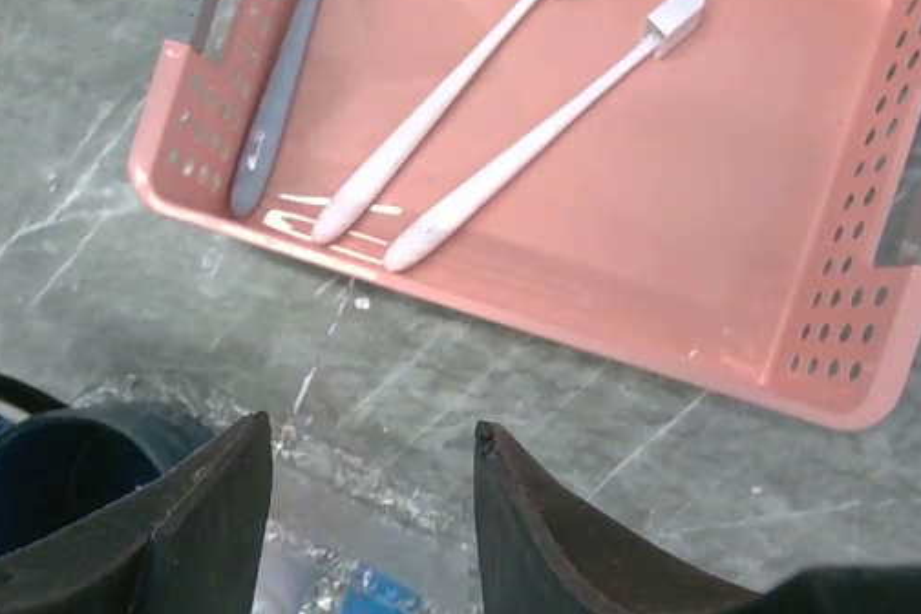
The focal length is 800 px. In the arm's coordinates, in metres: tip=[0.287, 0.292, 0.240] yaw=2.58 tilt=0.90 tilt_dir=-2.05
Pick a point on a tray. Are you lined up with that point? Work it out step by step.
Tray: pixel (677, 251)
Going straight down, the gripper lands at: (439, 388)
Gap right in the image ≈ 0.109 m
Gap up in the image ≈ 0.063 m
Image right, in the arm's axes = (cos(yaw), sin(yaw)) = (cos(2.58), sin(2.58)) = (-0.846, 0.533)
Image up, in the arm's axes = (-sin(yaw), cos(yaw)) = (-0.533, -0.846)
Move = gap right × image right + gap up × image up = 0.109 × (-0.846, 0.533) + 0.063 × (-0.533, -0.846) = (-0.126, 0.005) m
New position = tip + move = (0.287, 0.292) + (-0.126, 0.005) = (0.161, 0.297) m
Length of the move = √((-0.126)² + 0.005²) = 0.126 m
Lined up (within 0.02 m)? 0.126 ≥ 0.02, so no
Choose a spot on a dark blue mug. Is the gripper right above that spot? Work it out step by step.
Dark blue mug: pixel (68, 457)
Going straight down, the gripper lands at: (439, 388)
Gap right in the image ≈ -0.167 m
Gap up in the image ≈ -0.031 m
Image right, in the arm's axes = (cos(yaw), sin(yaw)) = (cos(2.58), sin(2.58)) = (-0.846, 0.533)
Image up, in the arm's axes = (-sin(yaw), cos(yaw)) = (-0.533, -0.846)
Move = gap right × image right + gap up × image up = -0.167 × (-0.846, 0.533) + (-0.031) × (-0.533, -0.846) = (0.158, -0.063) m
New position = tip + move = (0.287, 0.292) + (0.158, -0.063) = (0.445, 0.229) m
Length of the move = √(0.158² + (-0.063)²) = 0.170 m
Lined up (within 0.02 m)? 0.170 ≥ 0.02, so no
